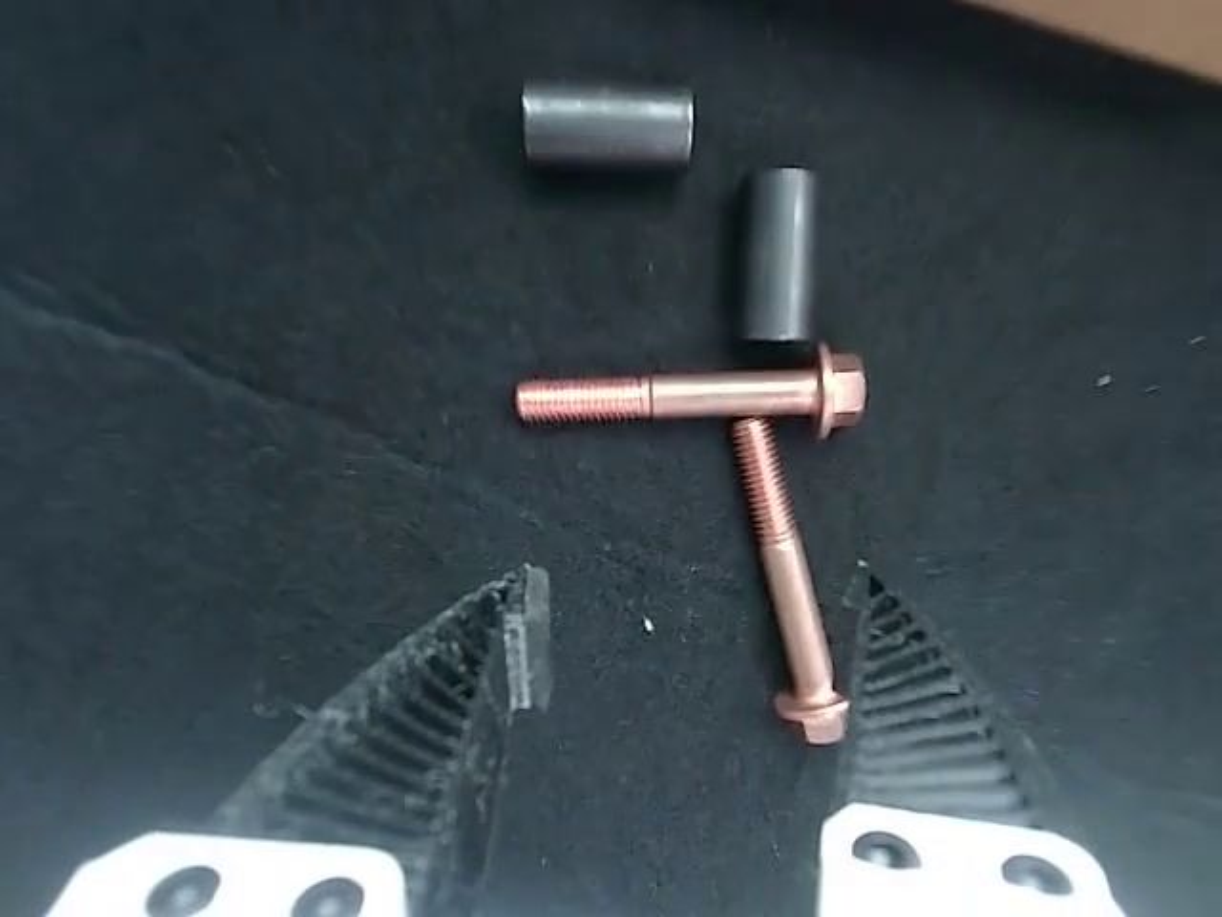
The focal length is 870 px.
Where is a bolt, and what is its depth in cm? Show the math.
Location: (829, 390)
Opposite edges: (516, 391), (865, 391)
Size in pixels = 865 − 516 = 349 px
Physical size ≈ 7.9 cm
Distance from the camera = focal length × physical size / size in pixels = 870 × 7.9 / 349 = 19.7 cm
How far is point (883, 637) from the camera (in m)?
0.111
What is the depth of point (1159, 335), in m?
0.198
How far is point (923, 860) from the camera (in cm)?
8.0
